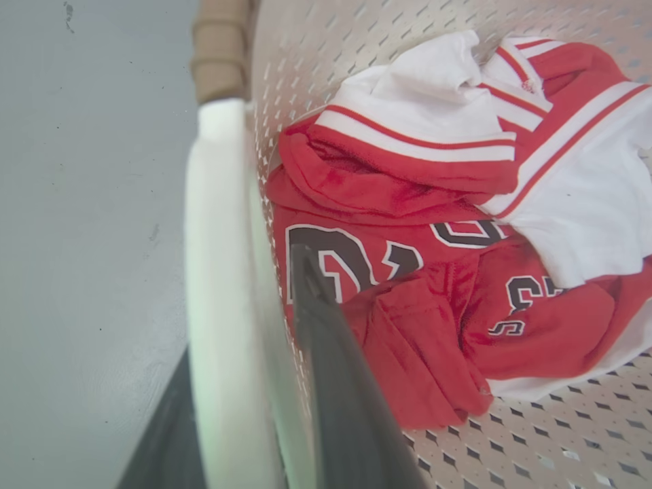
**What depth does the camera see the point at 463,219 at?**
Around 234 millimeters.

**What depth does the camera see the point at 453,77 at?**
Around 203 millimeters.

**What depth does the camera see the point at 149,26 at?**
Around 368 millimeters.

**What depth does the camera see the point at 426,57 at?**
Around 205 millimeters.

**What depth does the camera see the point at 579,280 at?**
Around 229 millimeters.

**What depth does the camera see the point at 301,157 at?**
Around 214 millimeters.

